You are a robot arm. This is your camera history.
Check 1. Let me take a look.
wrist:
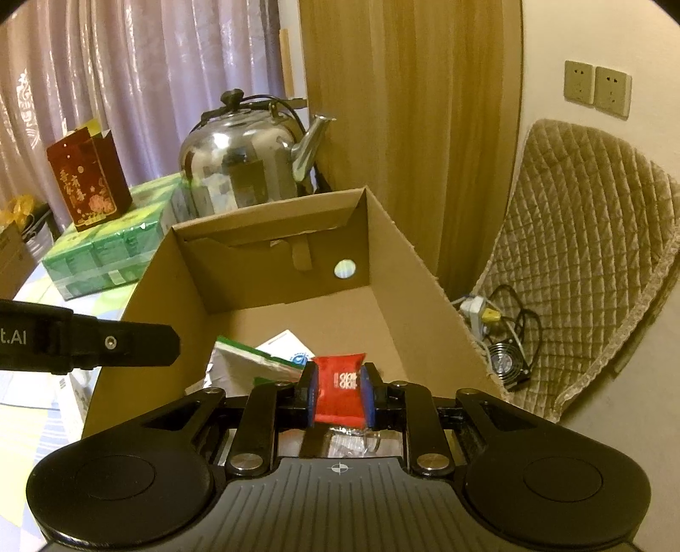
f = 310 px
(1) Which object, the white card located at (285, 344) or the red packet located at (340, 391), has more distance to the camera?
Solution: the white card
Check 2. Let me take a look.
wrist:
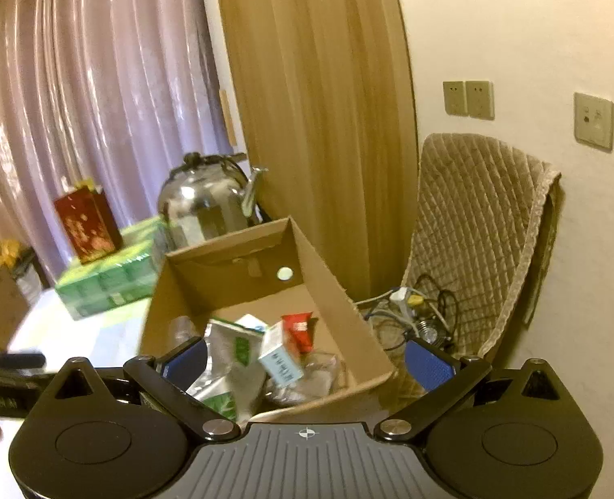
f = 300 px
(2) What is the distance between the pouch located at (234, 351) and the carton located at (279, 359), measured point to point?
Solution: ~3 in
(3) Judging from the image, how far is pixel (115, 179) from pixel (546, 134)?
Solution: ~68 in
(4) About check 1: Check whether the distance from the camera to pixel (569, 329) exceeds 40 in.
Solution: no
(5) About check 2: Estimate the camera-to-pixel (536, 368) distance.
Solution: ~3 in
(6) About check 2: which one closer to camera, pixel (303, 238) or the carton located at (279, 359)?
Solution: the carton located at (279, 359)
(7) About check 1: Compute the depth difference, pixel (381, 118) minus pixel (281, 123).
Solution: ~5 in
